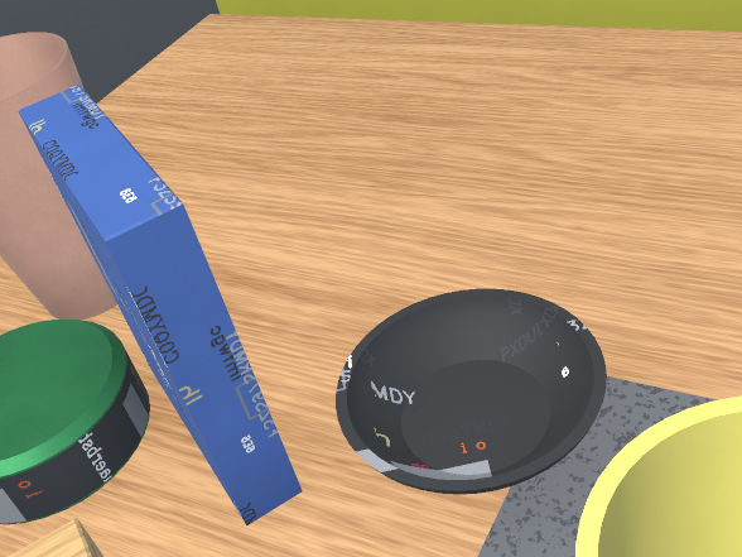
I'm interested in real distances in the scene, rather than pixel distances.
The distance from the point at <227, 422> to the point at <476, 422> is 92 millimetres.
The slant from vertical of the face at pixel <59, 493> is 0°.
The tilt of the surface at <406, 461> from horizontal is 43°.
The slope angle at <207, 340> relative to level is 90°.
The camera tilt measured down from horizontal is 39°.
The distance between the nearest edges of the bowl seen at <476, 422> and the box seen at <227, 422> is 21 millimetres.
